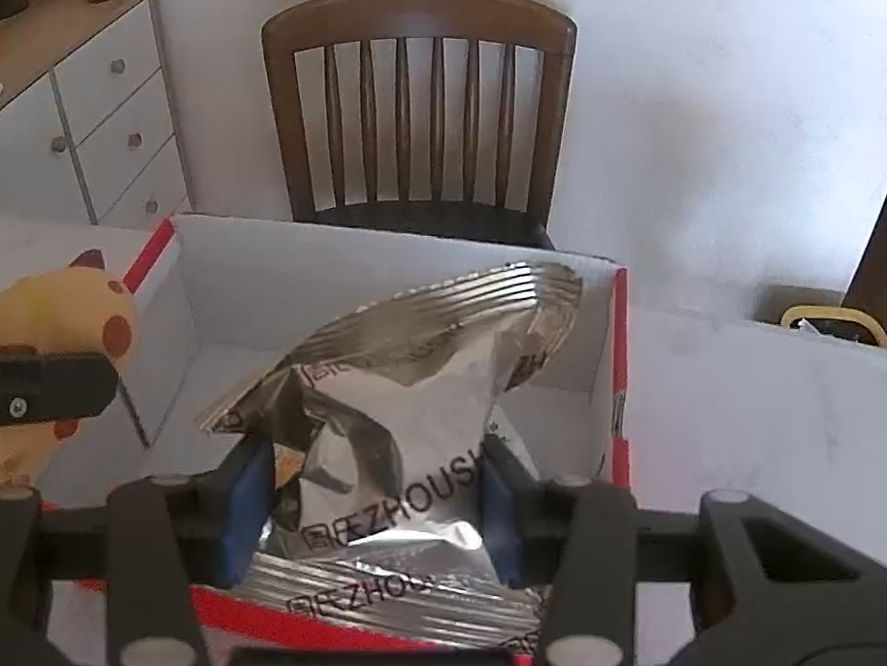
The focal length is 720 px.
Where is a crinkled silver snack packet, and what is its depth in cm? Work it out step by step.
Location: (387, 398)
Endpoints: (355, 624), (399, 295)
Size in pixels = √((399 − 355)² + (624 − 295)²) = 332 px
Physical size ≈ 6.6 cm
Distance from the camera = focal length × physical size / size in pixels = 720 × 6.6 / 332 = 14.3 cm
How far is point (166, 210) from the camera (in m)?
1.269
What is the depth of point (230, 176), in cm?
134.0
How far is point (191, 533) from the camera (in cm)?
9.4
